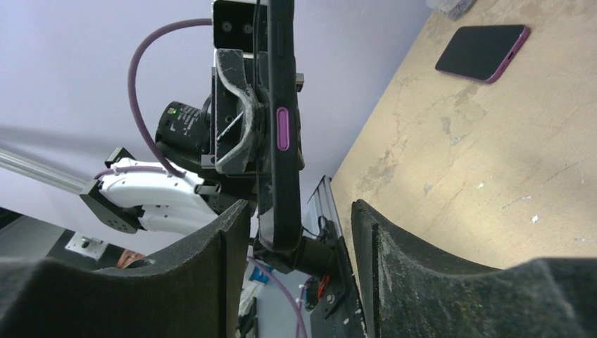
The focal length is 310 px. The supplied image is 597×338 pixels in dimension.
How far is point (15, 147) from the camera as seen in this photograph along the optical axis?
29.27 inches

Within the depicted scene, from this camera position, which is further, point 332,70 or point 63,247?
point 63,247

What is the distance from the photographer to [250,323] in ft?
2.752

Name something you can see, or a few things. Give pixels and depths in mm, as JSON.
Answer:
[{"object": "purple side button", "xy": [284, 128], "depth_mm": 130}]

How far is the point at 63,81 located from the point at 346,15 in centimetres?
64.4

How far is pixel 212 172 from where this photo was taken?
34.1 centimetres

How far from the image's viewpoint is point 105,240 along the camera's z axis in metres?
1.069

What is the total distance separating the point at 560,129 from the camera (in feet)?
0.850

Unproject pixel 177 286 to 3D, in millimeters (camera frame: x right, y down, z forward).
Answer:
(-26, 23, 63)

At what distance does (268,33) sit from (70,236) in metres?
1.348

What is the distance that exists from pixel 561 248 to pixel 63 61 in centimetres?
89.0

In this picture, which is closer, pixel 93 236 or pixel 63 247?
pixel 93 236

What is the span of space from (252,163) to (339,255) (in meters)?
0.373

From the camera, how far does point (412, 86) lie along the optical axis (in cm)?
55.2

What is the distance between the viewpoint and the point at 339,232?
588 mm

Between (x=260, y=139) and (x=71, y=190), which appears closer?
(x=260, y=139)

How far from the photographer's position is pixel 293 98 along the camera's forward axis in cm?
13.2

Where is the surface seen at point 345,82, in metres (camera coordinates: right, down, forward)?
(0.093, -0.210, 0.697)
